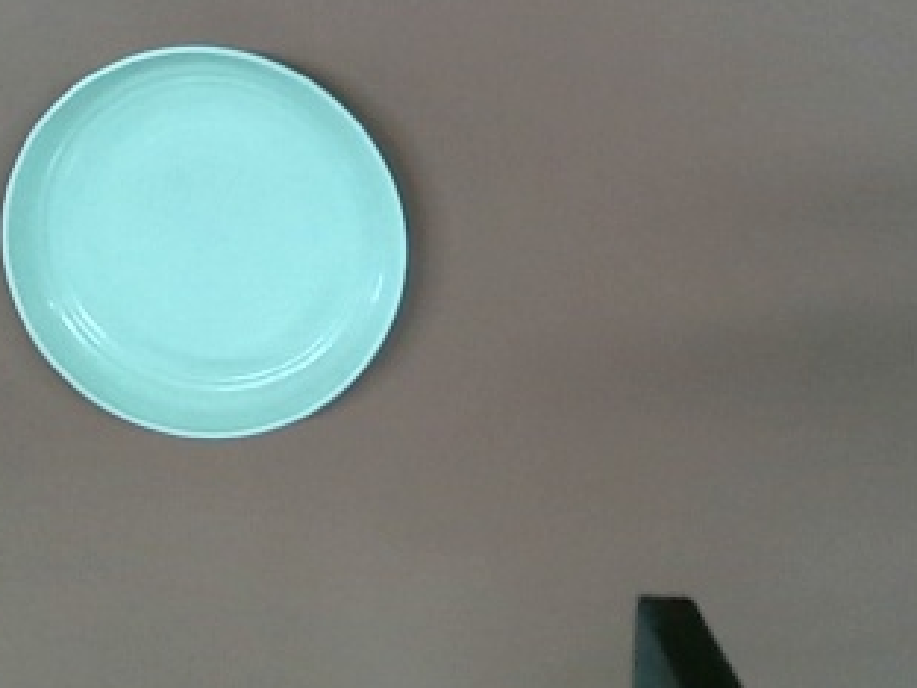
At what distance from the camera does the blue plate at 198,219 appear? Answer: About 57.5 centimeters.
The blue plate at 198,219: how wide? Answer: Close to 19.8 centimeters.
